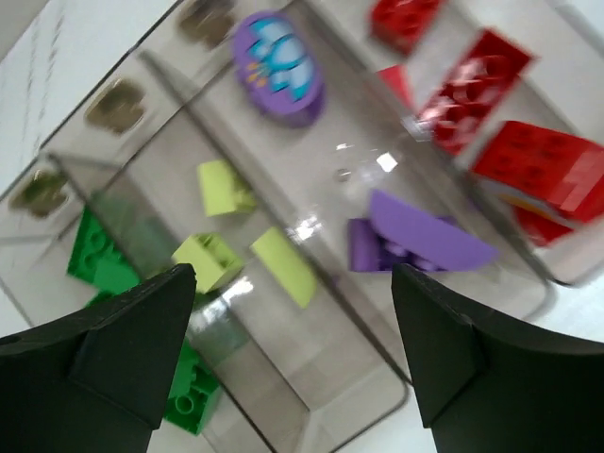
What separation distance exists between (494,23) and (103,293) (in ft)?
0.976

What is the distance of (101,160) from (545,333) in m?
0.259

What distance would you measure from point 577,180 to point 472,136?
2.19 inches

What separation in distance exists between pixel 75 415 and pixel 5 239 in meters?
0.227

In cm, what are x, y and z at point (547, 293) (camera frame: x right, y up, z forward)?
(10.9, -2.8, 16.4)

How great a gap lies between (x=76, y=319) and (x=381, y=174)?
0.185 m

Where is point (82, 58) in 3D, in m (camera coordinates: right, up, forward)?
(-0.164, 0.128, 0.270)

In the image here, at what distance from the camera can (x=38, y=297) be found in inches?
11.14

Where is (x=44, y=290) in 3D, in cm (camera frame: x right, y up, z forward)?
(-20.0, -4.5, 28.1)

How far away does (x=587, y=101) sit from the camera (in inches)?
8.20

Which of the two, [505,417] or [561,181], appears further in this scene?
[561,181]

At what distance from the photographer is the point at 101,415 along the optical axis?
0.275ft

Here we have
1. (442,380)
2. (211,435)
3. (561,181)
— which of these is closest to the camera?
(442,380)

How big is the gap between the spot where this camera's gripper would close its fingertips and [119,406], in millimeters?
76

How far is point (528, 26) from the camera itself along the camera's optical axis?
0.697 ft

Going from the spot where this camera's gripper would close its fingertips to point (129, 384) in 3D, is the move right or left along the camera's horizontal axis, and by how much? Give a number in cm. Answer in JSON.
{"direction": "left", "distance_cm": 4.1}

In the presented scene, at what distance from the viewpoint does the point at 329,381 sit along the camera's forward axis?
244 millimetres

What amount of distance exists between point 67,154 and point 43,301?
13.4 centimetres

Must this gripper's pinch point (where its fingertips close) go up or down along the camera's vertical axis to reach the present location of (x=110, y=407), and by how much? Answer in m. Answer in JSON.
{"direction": "down", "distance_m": 0.026}

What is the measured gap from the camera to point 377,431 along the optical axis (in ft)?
0.787

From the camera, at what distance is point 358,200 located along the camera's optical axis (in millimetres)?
235

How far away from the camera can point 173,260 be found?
9.37 inches

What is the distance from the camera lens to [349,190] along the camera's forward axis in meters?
0.236

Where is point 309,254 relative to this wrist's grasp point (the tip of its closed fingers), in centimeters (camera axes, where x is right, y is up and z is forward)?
(0.8, 0.5, 3.3)

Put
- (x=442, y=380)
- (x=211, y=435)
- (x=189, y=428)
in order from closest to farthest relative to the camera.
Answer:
(x=442, y=380) < (x=189, y=428) < (x=211, y=435)

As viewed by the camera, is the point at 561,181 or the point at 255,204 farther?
the point at 255,204

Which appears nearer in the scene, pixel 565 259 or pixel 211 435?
pixel 565 259
